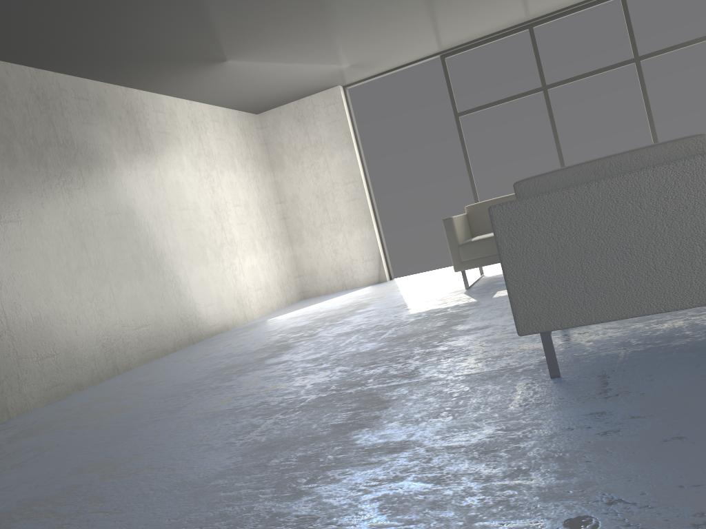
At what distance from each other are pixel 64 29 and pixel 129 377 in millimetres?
2522

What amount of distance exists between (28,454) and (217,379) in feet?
3.40

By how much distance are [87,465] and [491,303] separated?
2.48 metres

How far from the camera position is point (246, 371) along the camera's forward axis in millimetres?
3571

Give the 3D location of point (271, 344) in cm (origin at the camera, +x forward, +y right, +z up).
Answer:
(449, -59, -58)

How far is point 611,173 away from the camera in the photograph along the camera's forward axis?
1.90 metres

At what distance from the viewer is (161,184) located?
19.3 feet

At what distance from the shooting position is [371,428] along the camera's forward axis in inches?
75.9

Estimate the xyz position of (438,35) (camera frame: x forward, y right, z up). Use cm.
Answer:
(650, 91, 244)

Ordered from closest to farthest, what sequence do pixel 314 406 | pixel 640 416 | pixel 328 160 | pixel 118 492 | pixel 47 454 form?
pixel 640 416, pixel 118 492, pixel 314 406, pixel 47 454, pixel 328 160

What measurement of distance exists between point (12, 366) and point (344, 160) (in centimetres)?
461

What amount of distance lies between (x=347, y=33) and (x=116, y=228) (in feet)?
9.06

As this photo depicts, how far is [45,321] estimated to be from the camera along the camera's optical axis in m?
4.38

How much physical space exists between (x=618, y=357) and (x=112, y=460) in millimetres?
1872

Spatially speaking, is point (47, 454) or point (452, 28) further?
point (452, 28)

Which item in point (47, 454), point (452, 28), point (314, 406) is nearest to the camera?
point (314, 406)

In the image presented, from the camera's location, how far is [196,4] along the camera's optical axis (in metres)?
4.36

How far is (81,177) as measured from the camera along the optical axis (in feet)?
16.3

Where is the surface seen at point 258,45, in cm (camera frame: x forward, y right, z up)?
(548, -84, 197)

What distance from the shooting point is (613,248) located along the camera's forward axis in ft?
6.10

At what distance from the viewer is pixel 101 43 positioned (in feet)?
15.2

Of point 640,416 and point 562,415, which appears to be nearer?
point 640,416

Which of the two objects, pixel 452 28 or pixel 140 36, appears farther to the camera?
pixel 452 28
